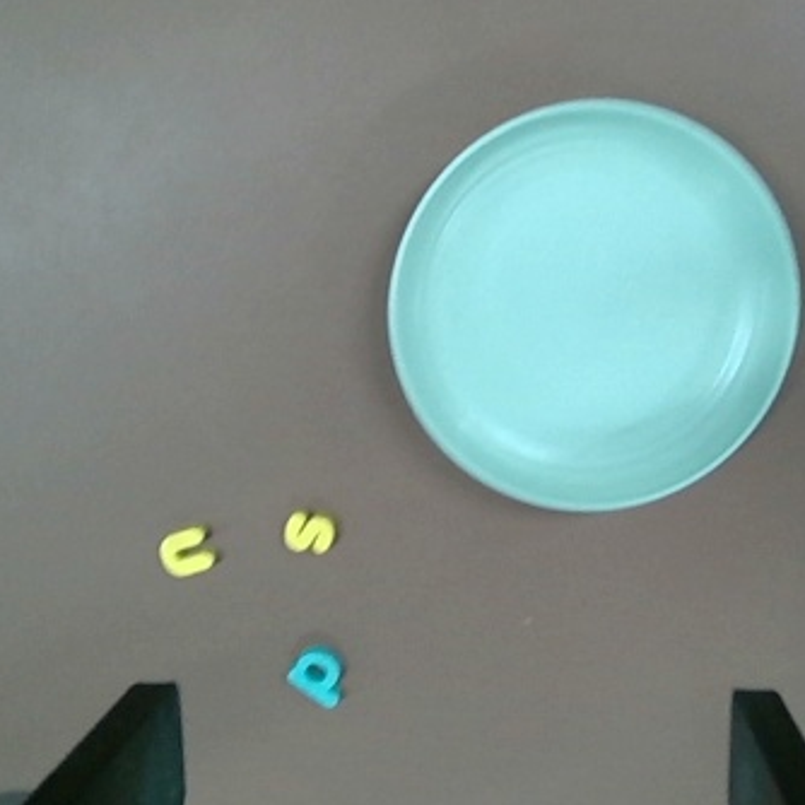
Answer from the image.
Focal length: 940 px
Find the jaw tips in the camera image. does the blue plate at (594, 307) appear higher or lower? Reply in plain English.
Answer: The blue plate at (594, 307) is higher in the camera image.
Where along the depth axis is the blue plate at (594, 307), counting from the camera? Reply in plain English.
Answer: It's about 469 millimeters away.
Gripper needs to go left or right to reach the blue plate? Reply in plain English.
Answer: From what I can see, right.
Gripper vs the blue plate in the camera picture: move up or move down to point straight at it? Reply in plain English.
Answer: Move up in the image.
